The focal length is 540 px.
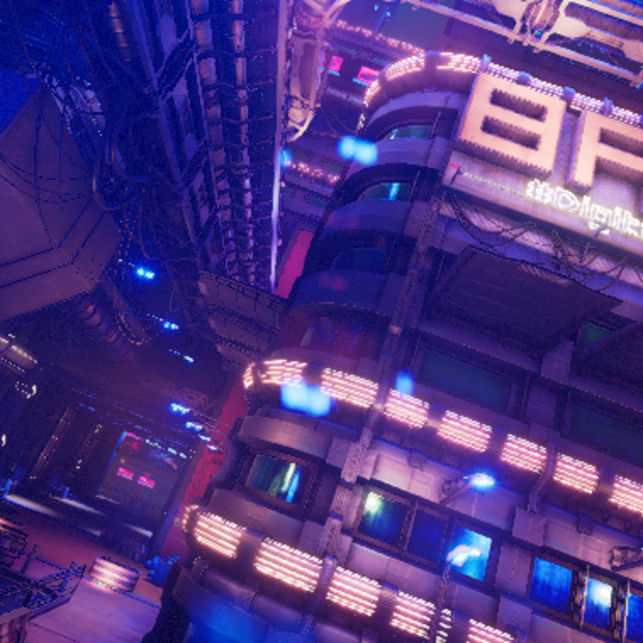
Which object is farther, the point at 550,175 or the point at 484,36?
the point at 484,36

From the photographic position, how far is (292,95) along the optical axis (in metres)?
27.5

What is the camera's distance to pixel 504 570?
15787 mm

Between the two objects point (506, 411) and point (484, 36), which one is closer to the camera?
point (506, 411)

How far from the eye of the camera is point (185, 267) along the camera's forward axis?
89.0ft

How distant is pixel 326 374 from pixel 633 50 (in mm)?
16050

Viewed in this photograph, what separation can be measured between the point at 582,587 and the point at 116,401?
3699cm

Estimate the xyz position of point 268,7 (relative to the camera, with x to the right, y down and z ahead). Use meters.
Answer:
(-1.63, -9.78, 15.82)

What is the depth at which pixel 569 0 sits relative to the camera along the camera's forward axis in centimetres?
1747

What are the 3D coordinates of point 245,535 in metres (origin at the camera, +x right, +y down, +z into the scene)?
(-1.93, 5.35, 14.78)

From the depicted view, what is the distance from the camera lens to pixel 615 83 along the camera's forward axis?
79.0ft

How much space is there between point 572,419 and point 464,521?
489cm

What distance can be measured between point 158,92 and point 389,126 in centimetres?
1058

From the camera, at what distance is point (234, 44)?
1681cm

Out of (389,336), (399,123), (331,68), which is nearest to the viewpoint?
(389,336)

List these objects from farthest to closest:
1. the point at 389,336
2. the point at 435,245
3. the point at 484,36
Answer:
the point at 484,36
the point at 435,245
the point at 389,336

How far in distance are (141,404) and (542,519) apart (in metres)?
35.9

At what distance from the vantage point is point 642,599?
1618cm

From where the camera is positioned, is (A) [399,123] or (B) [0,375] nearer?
(A) [399,123]

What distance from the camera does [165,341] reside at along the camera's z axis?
4275 centimetres

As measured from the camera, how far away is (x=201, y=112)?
1830 cm

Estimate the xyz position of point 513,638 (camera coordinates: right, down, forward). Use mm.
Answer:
(4720, 7627, 14225)

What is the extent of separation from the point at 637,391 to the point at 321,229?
12429mm
